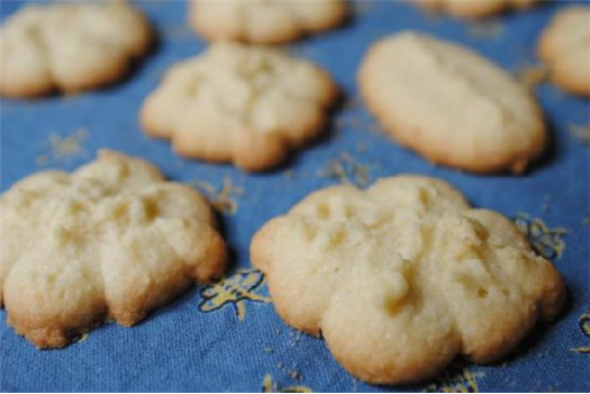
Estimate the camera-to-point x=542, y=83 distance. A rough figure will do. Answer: 20 cm
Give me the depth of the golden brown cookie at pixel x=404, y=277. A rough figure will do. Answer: 14 cm
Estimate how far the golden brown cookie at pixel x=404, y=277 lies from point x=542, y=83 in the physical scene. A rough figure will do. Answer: 7 cm
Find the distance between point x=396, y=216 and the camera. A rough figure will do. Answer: 16 cm
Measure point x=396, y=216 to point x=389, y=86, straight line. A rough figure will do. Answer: 4 cm
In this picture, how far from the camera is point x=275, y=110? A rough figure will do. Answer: 18 cm
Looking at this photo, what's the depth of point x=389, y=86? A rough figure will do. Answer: 19 cm
